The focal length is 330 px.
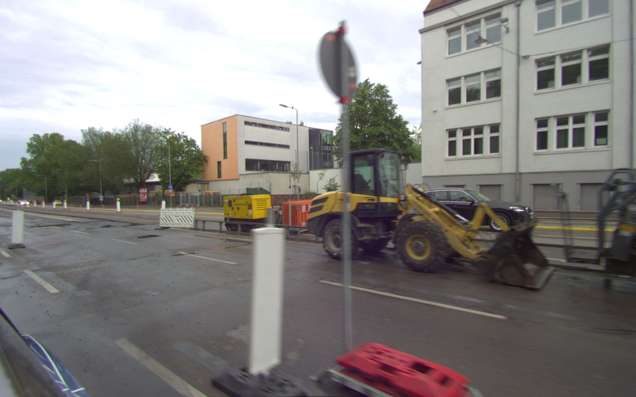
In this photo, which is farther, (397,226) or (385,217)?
(385,217)

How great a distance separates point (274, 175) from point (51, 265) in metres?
40.8

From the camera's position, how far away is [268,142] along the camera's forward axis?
57524 mm

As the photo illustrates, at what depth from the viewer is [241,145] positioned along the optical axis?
53613 mm

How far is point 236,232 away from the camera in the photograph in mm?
14339

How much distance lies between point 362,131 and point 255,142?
63.9ft

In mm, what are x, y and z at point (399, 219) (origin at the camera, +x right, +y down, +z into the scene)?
(1971, 497, 7563)

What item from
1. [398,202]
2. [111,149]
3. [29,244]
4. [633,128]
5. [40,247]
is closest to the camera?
[398,202]

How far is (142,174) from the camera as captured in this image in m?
66.5

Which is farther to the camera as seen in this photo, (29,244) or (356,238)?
(29,244)

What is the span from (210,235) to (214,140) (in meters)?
47.6

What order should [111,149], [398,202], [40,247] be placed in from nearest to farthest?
[398,202] < [40,247] < [111,149]

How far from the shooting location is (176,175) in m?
56.2

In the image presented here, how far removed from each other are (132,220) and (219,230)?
13.5 metres

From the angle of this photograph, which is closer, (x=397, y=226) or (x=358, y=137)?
(x=397, y=226)

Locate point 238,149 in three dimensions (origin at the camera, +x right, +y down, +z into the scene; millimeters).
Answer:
(-11924, -7485, 53274)

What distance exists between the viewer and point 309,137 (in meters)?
64.7

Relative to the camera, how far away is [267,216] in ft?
47.7

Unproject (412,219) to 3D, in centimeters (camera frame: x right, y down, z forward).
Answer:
(221, 49, 732)

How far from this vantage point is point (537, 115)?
70.2 ft

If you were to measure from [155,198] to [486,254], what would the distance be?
217ft

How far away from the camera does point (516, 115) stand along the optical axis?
22.1m

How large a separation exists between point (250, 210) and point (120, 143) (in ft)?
215
